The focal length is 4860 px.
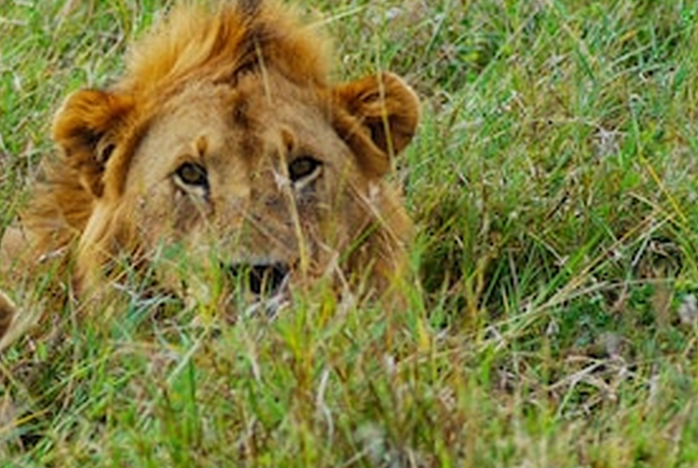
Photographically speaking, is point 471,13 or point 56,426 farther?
point 471,13

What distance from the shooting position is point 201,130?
10.9m

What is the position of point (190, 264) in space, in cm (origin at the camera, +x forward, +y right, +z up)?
(1028, -33, -6)

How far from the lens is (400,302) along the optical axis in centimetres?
1023

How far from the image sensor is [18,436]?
9610 mm

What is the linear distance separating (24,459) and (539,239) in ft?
8.79

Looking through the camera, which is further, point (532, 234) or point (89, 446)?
point (532, 234)

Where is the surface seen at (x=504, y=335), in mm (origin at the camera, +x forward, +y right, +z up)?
(9804, 313, -204)

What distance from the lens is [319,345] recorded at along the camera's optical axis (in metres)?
8.74

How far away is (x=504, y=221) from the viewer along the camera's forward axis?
11.8 meters

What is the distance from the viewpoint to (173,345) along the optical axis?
32.5 ft

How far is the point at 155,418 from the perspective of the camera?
913 cm

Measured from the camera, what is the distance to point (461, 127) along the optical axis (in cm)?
1259

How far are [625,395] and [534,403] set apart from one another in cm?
41

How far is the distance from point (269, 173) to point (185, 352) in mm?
1710

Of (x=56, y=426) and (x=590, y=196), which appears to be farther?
(x=590, y=196)

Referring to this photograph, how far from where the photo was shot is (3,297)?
1059 centimetres

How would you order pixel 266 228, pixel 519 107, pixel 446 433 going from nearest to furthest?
pixel 446 433, pixel 266 228, pixel 519 107

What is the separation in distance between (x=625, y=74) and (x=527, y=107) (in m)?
0.46

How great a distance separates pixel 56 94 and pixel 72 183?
161cm

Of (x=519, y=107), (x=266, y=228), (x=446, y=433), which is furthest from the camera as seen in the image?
(x=519, y=107)

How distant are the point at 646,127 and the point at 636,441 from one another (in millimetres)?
4160

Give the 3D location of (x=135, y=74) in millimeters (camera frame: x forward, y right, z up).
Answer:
(11770, -518, 387)
